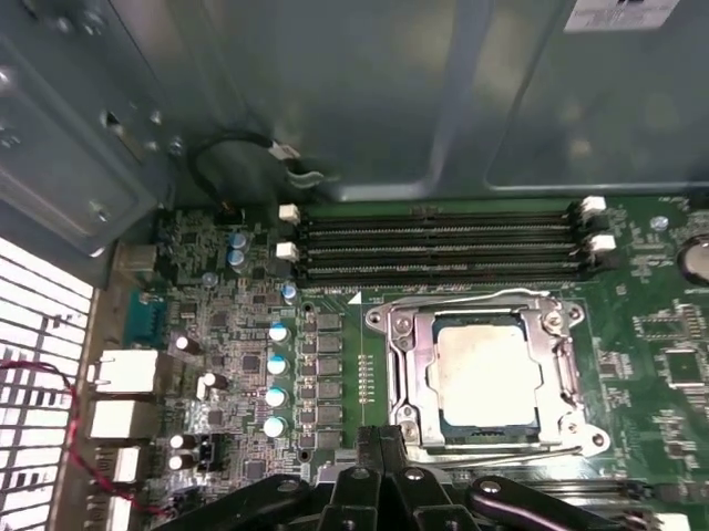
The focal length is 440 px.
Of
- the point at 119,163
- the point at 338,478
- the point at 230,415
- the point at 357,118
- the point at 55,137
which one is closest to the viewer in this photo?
the point at 338,478

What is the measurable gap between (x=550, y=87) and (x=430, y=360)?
0.121 m

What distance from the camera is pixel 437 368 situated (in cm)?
19.6

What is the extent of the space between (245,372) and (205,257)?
2.54 inches

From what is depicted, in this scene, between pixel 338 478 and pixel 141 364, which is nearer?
pixel 338 478

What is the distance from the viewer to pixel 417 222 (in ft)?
0.742

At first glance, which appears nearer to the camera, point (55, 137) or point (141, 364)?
point (55, 137)

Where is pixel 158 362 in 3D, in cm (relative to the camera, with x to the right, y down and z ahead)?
(-8.1, 3.8, 18.3)

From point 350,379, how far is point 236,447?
0.059 metres

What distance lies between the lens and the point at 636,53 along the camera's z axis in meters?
0.147

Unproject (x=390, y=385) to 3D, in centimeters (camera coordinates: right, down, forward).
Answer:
(1.7, 5.1, 19.8)

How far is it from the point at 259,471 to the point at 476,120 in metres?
0.176

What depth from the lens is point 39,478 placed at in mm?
151

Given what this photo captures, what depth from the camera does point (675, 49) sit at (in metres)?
0.145

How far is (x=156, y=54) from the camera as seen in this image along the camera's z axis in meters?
0.146

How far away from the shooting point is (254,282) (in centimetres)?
22.2

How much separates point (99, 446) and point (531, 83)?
0.727 feet

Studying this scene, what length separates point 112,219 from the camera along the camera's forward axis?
168 mm

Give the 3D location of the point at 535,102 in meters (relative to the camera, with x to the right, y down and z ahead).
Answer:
(0.071, -0.066, 0.169)

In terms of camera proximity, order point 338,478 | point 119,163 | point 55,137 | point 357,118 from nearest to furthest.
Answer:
point 338,478 → point 55,137 → point 119,163 → point 357,118

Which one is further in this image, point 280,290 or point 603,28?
point 280,290

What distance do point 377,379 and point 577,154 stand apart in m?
0.139

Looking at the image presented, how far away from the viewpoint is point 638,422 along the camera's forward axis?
7.55 inches
